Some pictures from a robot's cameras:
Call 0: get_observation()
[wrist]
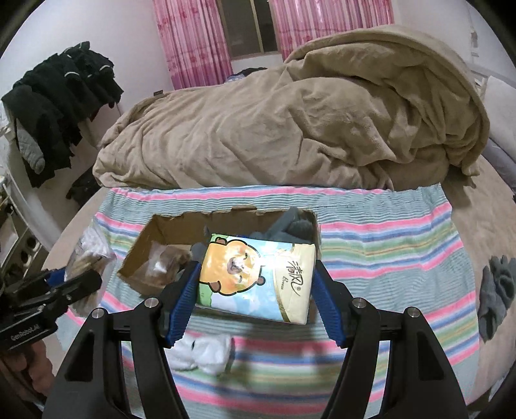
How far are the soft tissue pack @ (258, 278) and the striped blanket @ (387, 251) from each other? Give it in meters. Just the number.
0.258
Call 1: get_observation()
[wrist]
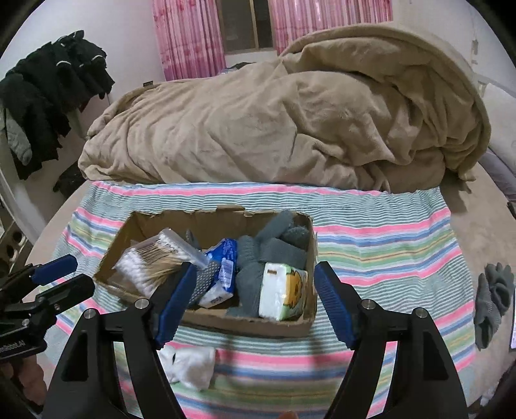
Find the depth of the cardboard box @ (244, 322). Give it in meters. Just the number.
0.140
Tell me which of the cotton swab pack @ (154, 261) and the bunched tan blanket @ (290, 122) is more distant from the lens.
bunched tan blanket
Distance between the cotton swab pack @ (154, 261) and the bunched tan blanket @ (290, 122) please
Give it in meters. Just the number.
0.283
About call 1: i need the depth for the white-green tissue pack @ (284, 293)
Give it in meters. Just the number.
0.145
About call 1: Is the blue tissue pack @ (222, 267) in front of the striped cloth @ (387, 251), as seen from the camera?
yes
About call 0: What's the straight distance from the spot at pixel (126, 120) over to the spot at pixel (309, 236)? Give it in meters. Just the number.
0.754
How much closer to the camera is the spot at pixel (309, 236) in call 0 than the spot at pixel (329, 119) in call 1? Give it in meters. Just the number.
0.060
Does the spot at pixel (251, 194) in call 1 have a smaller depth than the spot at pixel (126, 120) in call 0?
yes
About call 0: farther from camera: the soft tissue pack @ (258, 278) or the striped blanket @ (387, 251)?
striped blanket
